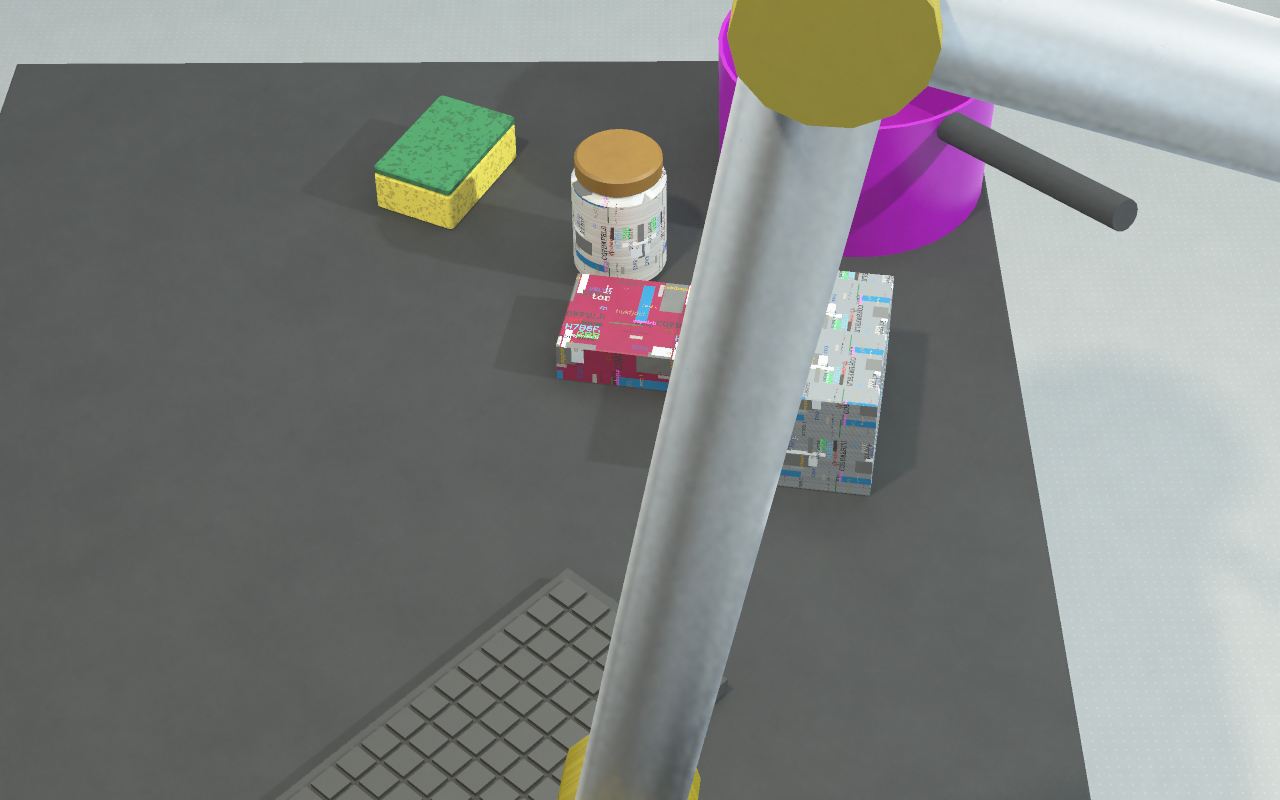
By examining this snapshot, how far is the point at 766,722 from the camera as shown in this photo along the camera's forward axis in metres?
1.316

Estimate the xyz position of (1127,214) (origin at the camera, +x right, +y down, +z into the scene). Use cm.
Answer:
(30.8, -11.7, 143.5)

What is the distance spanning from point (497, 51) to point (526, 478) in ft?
5.926

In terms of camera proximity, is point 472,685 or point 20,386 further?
point 20,386

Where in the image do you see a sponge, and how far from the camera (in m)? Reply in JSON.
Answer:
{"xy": [445, 161], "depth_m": 1.638}

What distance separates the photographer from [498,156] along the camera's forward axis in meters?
1.671

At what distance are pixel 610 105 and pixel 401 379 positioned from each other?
33.6 centimetres

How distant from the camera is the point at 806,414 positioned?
1.405m

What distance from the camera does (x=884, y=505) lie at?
56.69 inches

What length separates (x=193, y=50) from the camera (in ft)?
10.456

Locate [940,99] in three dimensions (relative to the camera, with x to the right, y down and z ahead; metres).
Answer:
(0.227, -0.227, 1.716)

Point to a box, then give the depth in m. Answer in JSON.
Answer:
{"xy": [621, 331], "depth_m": 1.515}

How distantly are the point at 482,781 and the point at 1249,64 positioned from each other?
2.184 feet

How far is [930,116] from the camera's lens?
1.728 metres

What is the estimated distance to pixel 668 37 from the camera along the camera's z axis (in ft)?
10.501

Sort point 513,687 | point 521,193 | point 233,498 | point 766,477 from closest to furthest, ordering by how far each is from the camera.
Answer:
point 766,477 < point 513,687 < point 233,498 < point 521,193

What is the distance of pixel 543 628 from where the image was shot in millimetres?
1350

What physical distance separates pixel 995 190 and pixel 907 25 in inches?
88.16

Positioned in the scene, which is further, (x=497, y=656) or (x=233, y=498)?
(x=233, y=498)
